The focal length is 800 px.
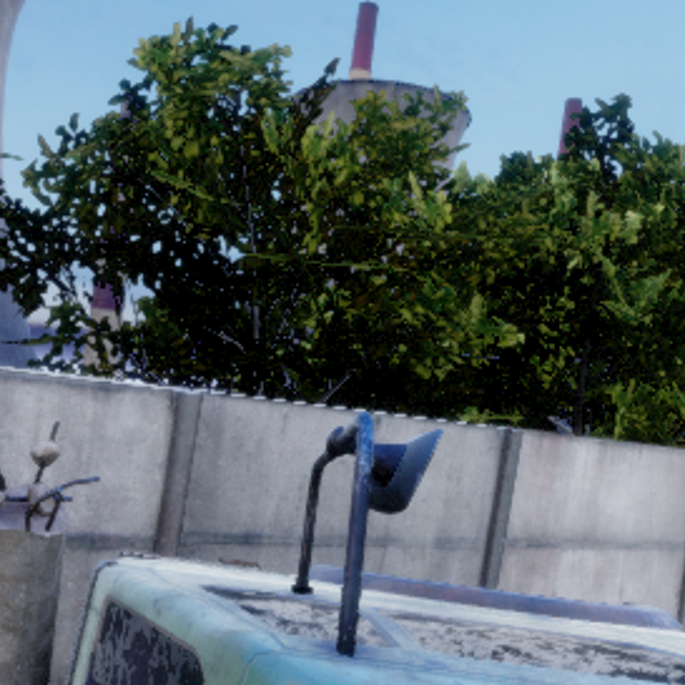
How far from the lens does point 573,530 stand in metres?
7.28

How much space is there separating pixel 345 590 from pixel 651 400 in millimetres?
9534

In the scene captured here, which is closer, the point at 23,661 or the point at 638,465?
the point at 23,661

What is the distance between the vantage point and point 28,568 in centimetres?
294

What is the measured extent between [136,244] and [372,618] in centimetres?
680

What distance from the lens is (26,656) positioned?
2933 mm

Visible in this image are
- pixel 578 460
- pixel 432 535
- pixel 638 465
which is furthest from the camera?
pixel 638 465

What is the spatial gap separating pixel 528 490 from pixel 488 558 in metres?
0.78

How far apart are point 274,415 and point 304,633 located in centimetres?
246

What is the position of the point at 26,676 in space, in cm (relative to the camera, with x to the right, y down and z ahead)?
(-124, 132, 293)

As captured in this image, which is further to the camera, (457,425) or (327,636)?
(457,425)

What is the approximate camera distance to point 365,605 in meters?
2.18

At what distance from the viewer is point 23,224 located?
349 inches

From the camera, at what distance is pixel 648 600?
7.95m

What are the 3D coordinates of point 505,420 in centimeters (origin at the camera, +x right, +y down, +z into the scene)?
(210, 109, 1095)

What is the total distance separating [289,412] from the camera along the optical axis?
5305 millimetres

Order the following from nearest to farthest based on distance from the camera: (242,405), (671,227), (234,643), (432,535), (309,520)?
(234,643) → (309,520) → (242,405) → (432,535) → (671,227)

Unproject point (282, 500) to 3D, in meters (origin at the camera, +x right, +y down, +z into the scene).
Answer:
(-0.42, 1.08, 5.31)

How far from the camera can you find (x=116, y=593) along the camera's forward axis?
2108 mm

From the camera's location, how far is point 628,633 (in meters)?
2.54

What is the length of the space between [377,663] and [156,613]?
2.06 feet

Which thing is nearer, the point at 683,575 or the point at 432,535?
the point at 432,535

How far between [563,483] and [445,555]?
5.01 feet
